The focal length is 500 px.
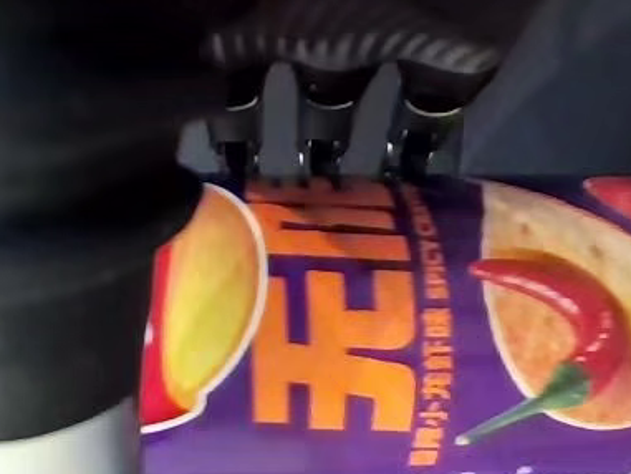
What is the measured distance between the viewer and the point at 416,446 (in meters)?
0.085

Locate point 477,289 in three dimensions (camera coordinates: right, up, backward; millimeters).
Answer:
(27, -9, -90)

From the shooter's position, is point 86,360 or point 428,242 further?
point 428,242

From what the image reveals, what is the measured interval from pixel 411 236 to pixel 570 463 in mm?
52

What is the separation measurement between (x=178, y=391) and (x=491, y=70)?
0.077 m

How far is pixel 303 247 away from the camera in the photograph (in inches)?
3.46

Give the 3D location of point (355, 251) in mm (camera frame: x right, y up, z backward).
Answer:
(7, -3, -90)

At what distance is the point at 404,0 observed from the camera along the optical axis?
70mm

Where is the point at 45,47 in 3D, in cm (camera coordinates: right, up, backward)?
(-2.1, 1.5, -4.0)

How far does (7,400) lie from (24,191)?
0.075 ft

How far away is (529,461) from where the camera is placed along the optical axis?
0.310 feet

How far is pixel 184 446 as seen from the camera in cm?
7.8

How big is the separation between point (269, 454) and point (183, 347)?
24 mm

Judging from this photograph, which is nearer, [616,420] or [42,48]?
[42,48]

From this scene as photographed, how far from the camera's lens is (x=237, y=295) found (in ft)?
0.265

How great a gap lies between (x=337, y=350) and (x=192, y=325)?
0.080ft

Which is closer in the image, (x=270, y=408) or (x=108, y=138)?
(x=108, y=138)

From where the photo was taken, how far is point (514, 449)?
3.63 inches

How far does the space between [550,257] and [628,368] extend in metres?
0.023

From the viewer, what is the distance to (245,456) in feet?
0.261

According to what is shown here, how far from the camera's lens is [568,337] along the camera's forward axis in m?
0.091
